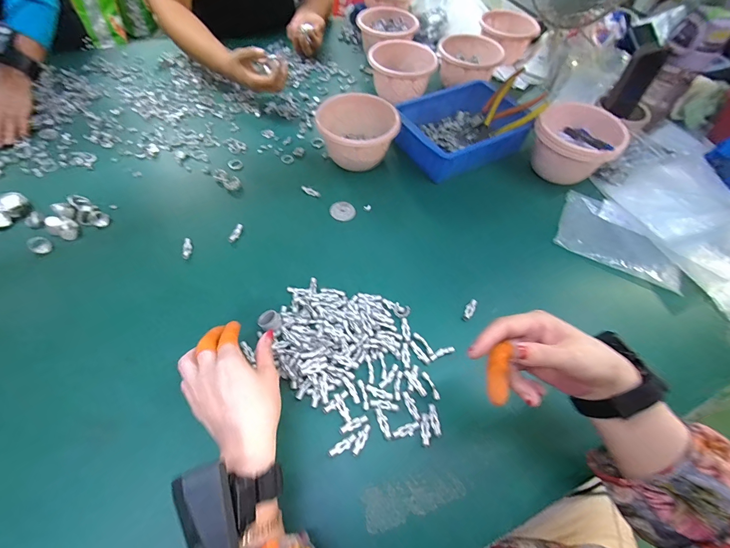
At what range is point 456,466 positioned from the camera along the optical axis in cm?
36.9

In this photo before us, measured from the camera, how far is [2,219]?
20.51 inches

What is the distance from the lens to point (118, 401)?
389 millimetres

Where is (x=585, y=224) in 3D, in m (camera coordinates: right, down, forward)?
(0.404, -0.090, 0.596)

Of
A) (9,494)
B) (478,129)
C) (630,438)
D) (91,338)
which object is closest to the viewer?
(630,438)

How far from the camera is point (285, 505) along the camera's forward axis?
1.112ft

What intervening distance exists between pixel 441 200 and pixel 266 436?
48.8 cm

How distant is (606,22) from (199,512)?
4.073ft

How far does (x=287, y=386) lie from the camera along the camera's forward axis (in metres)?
0.403

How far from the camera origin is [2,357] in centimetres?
40.1

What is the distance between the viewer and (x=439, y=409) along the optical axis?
1.311 feet

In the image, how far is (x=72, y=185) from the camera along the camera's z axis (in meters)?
0.570

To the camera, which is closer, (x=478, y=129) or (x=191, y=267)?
(x=191, y=267)

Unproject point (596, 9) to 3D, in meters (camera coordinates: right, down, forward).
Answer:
(0.533, -0.609, 0.748)

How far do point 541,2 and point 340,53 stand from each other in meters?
0.505

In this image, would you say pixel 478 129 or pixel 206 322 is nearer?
pixel 206 322

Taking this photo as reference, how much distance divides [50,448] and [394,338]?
410mm

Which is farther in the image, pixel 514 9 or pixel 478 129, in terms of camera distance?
pixel 514 9

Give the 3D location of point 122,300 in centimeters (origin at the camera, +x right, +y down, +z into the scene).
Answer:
(-34.3, 3.8, 46.0)

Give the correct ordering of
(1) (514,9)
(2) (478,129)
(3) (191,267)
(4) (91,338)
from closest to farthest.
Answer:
(4) (91,338) < (3) (191,267) < (2) (478,129) < (1) (514,9)

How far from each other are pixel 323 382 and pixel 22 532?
1.053 ft

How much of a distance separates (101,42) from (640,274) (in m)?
2.937

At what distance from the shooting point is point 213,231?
53.4 centimetres
